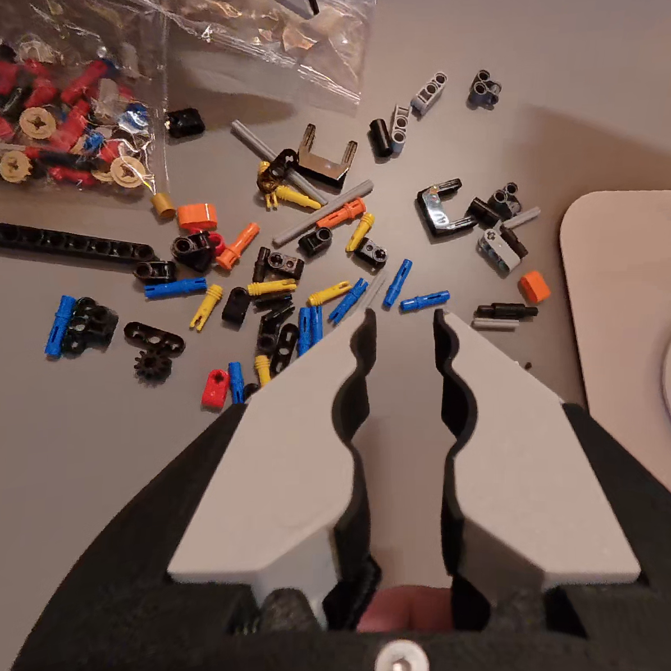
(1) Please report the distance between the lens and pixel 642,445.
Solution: 20.5 cm.
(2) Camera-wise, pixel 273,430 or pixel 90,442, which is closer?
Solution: Pixel 273,430.
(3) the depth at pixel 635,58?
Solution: 25.3 cm.
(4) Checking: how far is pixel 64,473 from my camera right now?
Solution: 19.3 cm.
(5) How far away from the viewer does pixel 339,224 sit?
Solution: 22.1 cm.
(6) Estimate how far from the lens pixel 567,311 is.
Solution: 22.0 cm.
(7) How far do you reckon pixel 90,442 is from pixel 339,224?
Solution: 14.0 cm.
